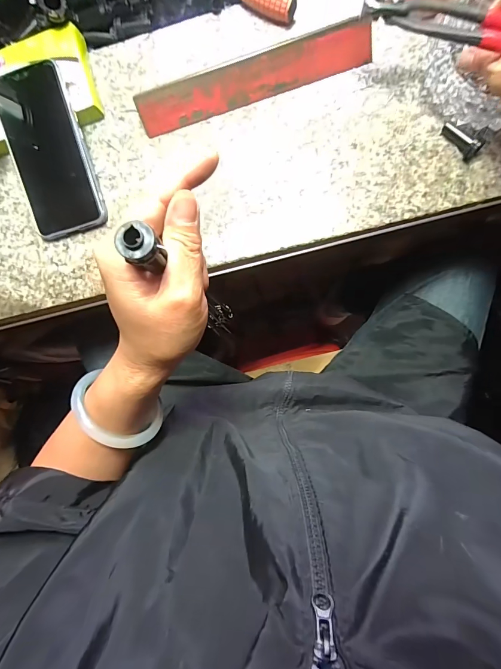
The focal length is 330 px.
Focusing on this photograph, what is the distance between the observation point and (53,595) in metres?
0.173

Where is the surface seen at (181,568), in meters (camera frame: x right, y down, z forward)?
(-0.039, 0.133, 0.189)

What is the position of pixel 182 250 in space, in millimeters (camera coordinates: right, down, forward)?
(-36, -44, 175)

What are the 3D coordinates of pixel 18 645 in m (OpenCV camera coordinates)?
(-0.108, 0.145, 0.154)

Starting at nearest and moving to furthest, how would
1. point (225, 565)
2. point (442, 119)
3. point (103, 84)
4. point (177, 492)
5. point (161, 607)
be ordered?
point (161, 607)
point (225, 565)
point (177, 492)
point (442, 119)
point (103, 84)

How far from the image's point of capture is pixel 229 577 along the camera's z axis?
18.8 cm

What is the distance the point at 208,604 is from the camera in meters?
0.174

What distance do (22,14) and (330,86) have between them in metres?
0.332

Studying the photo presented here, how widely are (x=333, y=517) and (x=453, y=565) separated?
0.063m

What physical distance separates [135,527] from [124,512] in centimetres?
1.6

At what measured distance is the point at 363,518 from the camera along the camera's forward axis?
0.656ft

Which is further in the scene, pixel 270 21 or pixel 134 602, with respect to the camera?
pixel 270 21

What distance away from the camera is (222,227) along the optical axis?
0.332 metres

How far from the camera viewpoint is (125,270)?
0.553 feet

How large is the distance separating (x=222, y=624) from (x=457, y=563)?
0.406 feet

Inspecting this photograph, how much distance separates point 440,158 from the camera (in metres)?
0.312

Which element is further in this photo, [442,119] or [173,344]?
[442,119]

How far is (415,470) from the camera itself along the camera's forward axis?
0.223 m

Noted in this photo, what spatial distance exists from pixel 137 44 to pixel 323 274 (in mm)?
616

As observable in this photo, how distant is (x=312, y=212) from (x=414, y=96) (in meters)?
0.143

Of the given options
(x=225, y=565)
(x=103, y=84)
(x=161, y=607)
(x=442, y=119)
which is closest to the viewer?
(x=161, y=607)

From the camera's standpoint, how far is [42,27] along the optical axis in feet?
1.108

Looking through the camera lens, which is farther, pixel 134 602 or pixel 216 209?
pixel 216 209
